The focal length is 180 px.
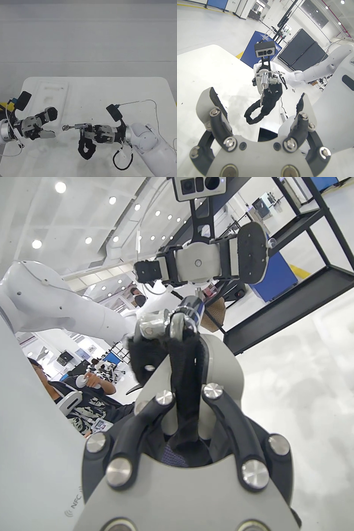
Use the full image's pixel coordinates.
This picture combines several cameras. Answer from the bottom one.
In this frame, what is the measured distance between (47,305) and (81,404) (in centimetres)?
71.9

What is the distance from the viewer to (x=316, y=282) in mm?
938

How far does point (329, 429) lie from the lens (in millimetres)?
248

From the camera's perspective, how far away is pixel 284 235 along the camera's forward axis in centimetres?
81.6

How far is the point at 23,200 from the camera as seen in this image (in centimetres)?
332.0

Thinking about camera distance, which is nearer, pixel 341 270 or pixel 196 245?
pixel 196 245

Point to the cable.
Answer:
[185,379]

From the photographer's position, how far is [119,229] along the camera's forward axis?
5.66 metres

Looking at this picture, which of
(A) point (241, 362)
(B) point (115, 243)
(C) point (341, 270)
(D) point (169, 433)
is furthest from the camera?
(B) point (115, 243)

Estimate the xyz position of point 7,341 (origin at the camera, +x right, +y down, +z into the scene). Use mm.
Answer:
(-230, -17, 254)

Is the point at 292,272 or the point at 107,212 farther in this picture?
the point at 107,212

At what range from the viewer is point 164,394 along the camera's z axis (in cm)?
9.0

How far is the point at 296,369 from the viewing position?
0.37 metres

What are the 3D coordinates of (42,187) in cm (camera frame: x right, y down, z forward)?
(-261.8, -322.2, 334.2)

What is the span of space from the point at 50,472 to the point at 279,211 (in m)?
6.08

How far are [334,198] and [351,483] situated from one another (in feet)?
18.93

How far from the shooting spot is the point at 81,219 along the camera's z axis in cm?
468.3

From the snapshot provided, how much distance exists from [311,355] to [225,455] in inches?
15.99
